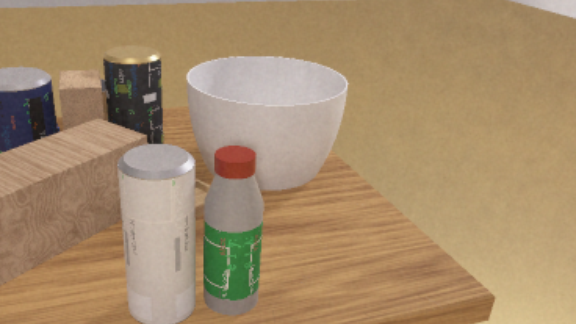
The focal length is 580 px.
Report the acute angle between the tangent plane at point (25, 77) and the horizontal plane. 2°
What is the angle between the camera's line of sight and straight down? 65°
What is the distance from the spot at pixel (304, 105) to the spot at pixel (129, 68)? 8 in
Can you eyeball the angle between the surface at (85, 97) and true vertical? 0°
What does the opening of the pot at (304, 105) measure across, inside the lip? 7 in
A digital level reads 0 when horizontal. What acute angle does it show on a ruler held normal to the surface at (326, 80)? 2°
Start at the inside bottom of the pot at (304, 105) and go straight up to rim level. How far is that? 4 in
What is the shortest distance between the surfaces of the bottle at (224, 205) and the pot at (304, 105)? 6 in
